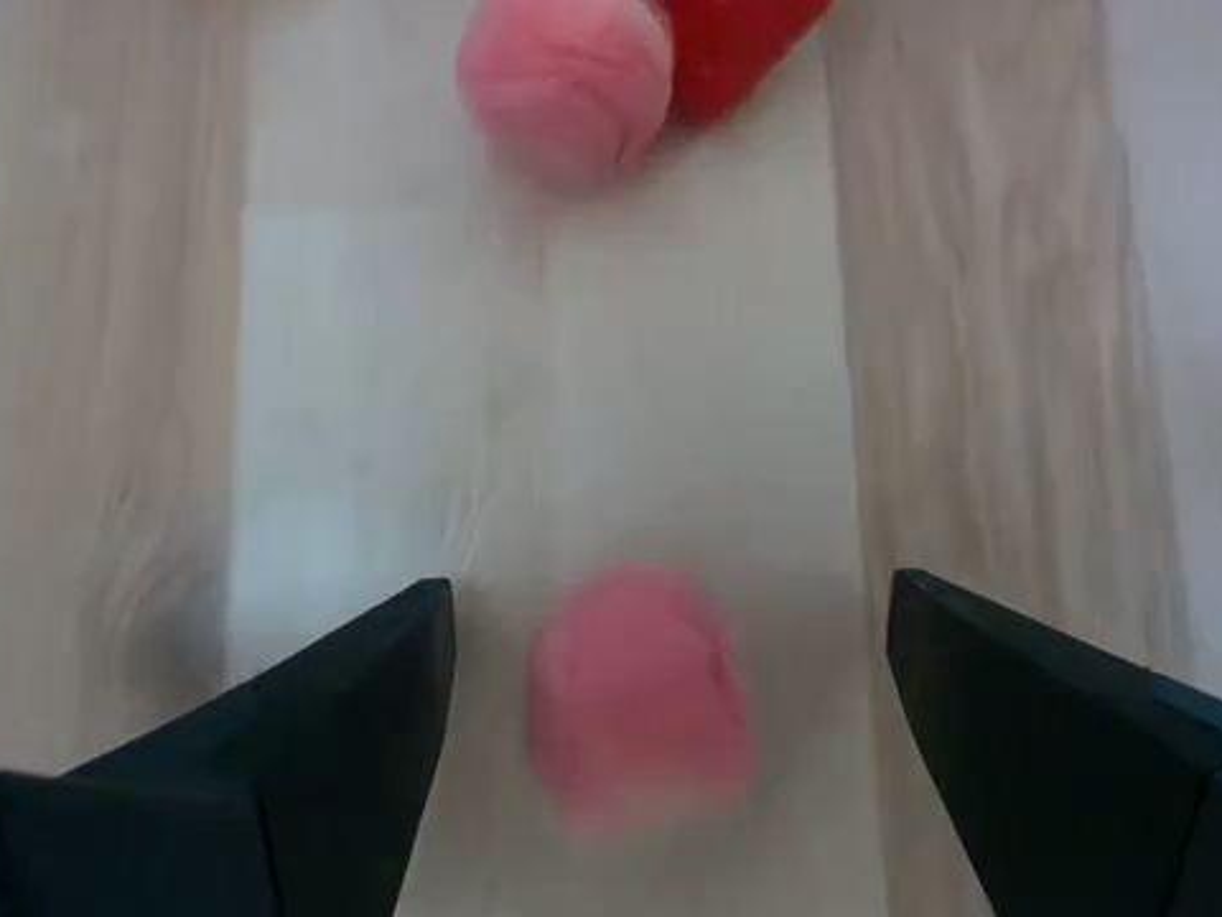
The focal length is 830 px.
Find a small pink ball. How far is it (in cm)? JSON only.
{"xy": [563, 59], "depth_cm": 10.1}
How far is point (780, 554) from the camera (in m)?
0.116
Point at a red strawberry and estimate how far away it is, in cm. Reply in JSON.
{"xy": [739, 36], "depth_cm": 10.9}
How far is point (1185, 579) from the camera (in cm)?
11.7
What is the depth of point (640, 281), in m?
0.121
